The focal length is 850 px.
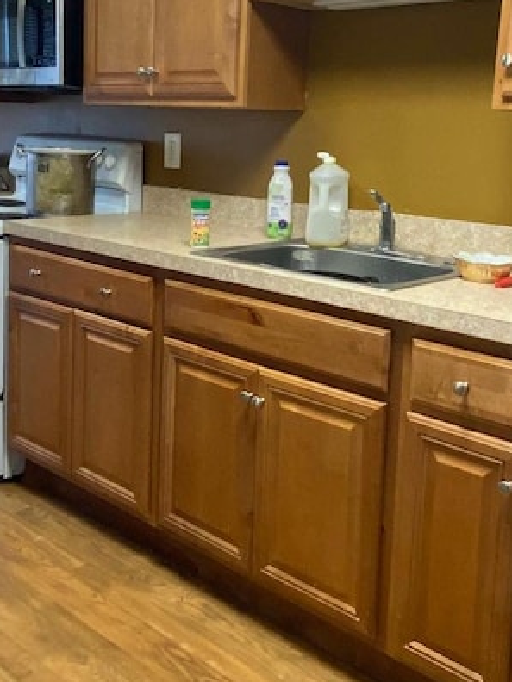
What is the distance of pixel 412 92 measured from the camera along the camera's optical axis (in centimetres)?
241

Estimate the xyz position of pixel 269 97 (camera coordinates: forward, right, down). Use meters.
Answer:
(2.57, 0.04, -0.75)

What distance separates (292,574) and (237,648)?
0.24 m

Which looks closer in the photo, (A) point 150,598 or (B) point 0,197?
(A) point 150,598

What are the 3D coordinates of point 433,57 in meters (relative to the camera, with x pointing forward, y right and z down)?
(2.35, 0.49, -0.79)

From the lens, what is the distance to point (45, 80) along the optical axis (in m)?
2.96

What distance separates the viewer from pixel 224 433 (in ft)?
7.38

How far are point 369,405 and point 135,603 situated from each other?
3.02ft

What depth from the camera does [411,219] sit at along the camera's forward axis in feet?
8.08

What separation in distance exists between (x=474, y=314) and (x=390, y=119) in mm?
969

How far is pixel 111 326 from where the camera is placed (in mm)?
2486

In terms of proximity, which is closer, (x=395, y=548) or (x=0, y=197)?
(x=395, y=548)

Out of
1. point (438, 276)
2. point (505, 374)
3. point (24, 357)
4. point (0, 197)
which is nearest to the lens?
point (505, 374)

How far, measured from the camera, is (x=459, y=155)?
2.35 meters

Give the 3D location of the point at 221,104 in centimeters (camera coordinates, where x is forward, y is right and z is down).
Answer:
(257, -11, -73)

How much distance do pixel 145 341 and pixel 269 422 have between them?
48 centimetres

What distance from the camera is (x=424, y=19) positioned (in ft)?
7.70

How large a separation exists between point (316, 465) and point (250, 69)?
1.19m

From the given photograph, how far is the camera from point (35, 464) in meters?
2.99

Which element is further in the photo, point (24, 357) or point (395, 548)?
point (24, 357)

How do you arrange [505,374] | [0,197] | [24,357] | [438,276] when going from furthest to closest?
1. [0,197]
2. [24,357]
3. [438,276]
4. [505,374]

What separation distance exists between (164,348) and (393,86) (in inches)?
39.5

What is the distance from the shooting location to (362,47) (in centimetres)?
250
